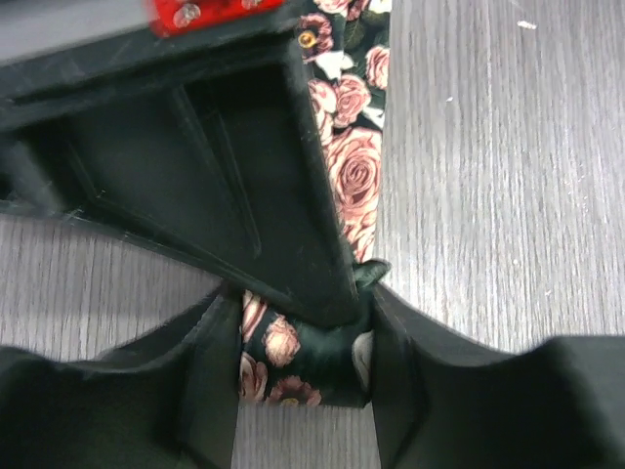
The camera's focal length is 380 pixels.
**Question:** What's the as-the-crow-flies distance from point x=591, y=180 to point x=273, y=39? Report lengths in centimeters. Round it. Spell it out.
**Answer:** sixteen centimetres

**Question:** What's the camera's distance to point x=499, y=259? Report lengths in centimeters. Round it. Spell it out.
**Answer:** sixteen centimetres

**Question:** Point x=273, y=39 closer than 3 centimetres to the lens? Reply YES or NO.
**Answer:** NO

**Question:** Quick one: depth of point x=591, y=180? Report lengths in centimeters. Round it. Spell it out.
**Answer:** sixteen centimetres

